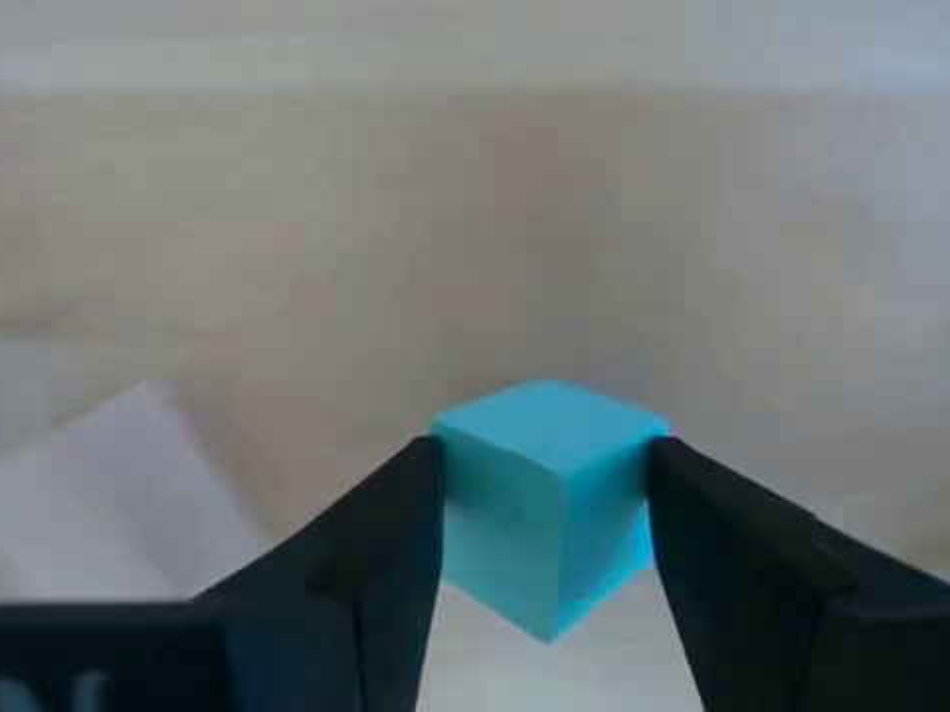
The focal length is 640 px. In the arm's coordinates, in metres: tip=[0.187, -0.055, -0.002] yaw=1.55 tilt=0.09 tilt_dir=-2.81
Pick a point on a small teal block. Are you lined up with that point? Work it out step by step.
Small teal block: pixel (545, 444)
Going straight down, the gripper lands at: (556, 461)
Offset right in the image ≈ -0.002 m
Offset up in the image ≈ 0.007 m
Image right, in the arm's axes = (cos(yaw), sin(yaw)) = (cos(1.55), sin(1.55)) = (0.021, 1.000)
Image up, in the arm's axes = (-sin(yaw), cos(yaw)) = (-1.000, 0.021)
Move = offset right × image right + offset up × image up = -0.002 × (0.021, 1.000) + 0.007 × (-1.000, 0.021) = (-0.007, -0.002) m
Target = tip + move = (0.187, -0.055) + (-0.007, -0.002) = (0.180, -0.057) m
Distance to move = √((-0.007)² + (-0.002)²) = 0.007 m
Lined up (within 0.02 m)? 0.007 < 0.02, so yes
